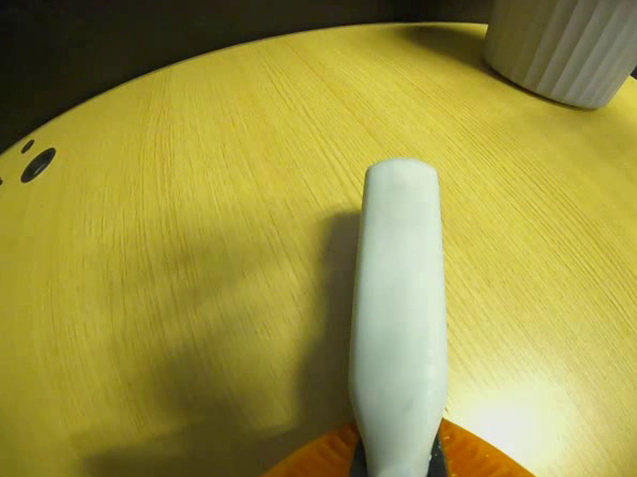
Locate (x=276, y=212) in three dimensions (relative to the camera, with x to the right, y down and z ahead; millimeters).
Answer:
(-24, -17, 197)

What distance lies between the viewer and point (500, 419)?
120 mm

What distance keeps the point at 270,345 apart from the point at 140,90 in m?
0.34

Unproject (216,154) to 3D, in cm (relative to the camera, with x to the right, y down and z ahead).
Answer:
(-7.4, -6.7, 23.0)

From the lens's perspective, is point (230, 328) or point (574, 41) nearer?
point (230, 328)

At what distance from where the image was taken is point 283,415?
13.3 centimetres

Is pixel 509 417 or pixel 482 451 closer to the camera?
pixel 482 451

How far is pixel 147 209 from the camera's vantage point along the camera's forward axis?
0.678 ft

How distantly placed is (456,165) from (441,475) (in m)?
0.20

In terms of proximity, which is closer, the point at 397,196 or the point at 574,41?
the point at 397,196

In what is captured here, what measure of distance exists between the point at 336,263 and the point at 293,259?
0.02 m

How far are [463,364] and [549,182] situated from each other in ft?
0.54

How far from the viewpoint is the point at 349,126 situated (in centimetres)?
24.1

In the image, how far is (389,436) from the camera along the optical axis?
3.61 inches

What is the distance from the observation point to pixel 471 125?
24.1cm

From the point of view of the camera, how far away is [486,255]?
0.17m

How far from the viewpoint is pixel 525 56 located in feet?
0.84

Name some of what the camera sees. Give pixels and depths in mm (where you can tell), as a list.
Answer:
- white ribbed garbage bin [576,27]
- yellow wooden desktop [137,251]: 189 mm
- white small broom [399,305]: 111 mm
